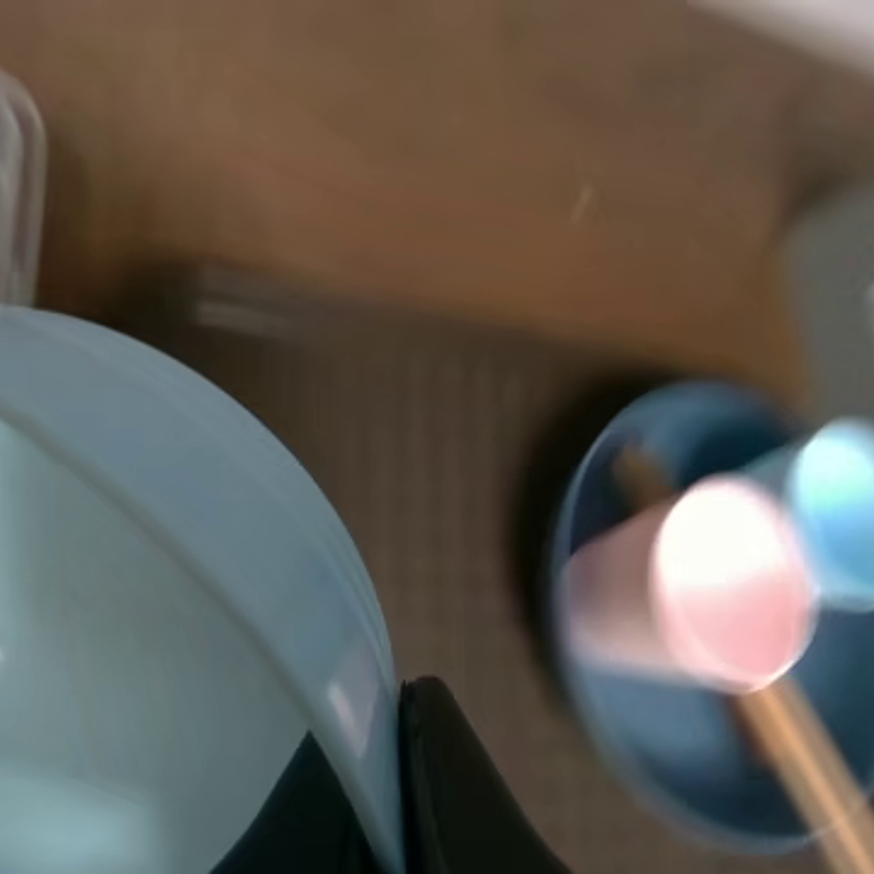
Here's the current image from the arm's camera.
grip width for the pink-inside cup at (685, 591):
9.8 cm
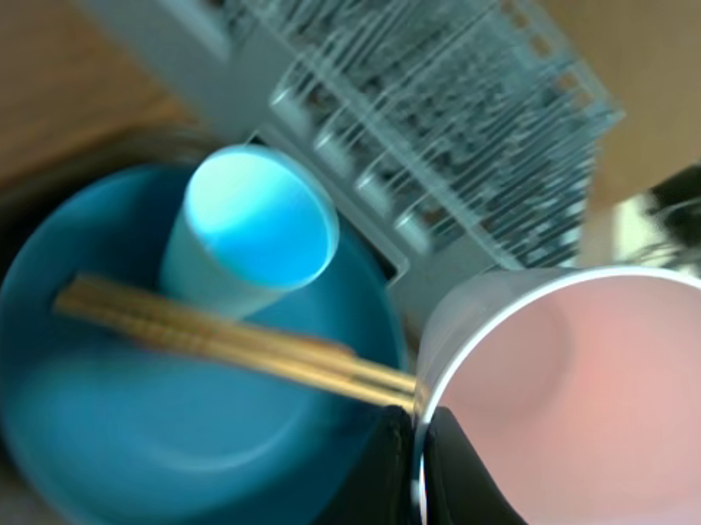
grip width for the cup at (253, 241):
7.4 cm
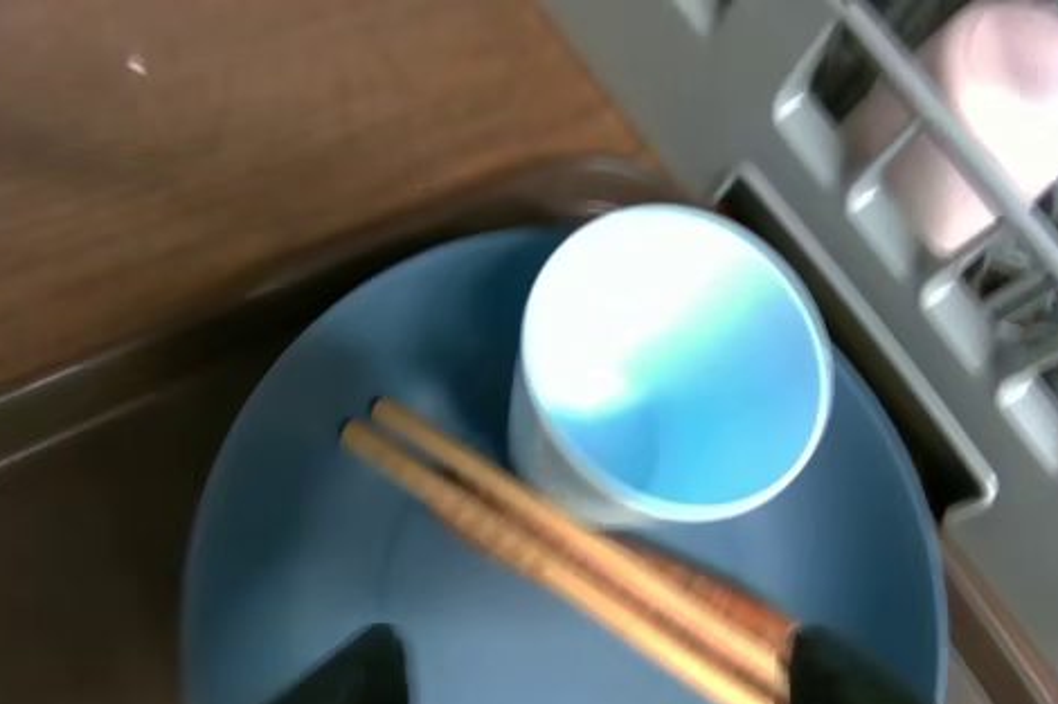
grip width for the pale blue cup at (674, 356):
7.6 cm
